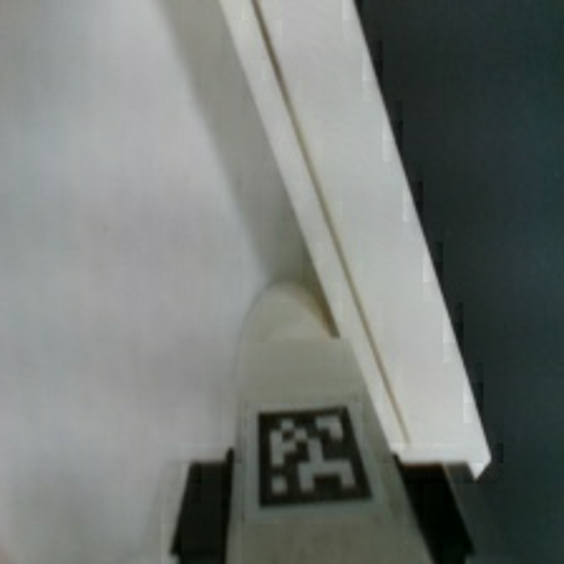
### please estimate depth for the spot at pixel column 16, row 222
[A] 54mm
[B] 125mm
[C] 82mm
[B]

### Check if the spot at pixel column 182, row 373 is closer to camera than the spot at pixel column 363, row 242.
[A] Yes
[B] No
[B]

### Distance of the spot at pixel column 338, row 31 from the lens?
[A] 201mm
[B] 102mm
[B]

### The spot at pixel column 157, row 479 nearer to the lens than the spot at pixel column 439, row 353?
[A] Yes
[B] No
[B]

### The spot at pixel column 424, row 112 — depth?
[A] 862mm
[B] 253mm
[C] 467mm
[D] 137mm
[D]

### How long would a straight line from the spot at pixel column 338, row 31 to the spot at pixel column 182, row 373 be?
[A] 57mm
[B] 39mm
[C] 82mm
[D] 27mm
[C]

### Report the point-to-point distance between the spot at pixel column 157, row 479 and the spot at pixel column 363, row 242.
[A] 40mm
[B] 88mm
[B]

